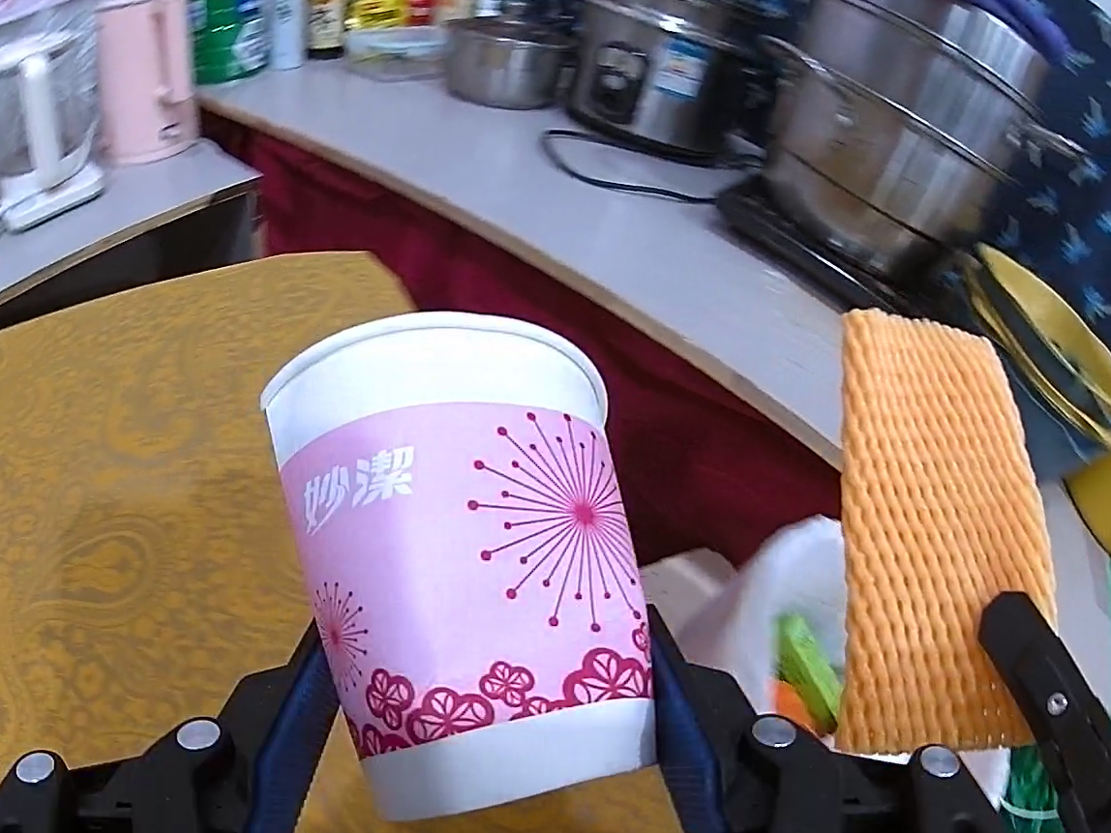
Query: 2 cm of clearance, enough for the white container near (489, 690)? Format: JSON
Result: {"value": false}
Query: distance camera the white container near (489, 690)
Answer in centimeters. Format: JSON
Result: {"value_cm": 8.3}
